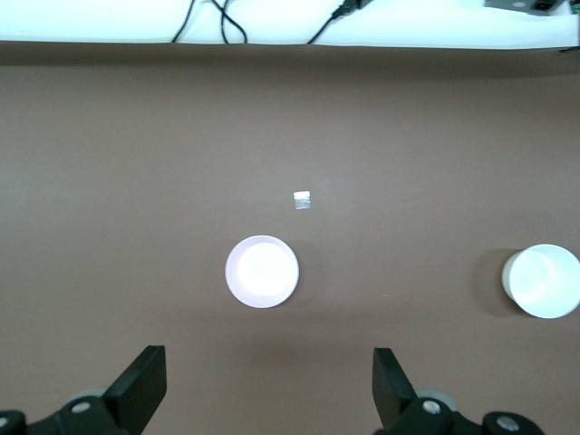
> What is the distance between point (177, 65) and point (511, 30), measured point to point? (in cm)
around 61.6 cm
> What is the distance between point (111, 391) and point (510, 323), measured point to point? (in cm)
around 66.2 cm
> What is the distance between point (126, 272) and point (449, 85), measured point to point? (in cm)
around 66.7 cm
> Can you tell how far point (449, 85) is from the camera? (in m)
around 0.621 m
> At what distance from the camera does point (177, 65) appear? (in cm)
around 64.1 cm
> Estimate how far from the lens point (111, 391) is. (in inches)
around 4.5 in
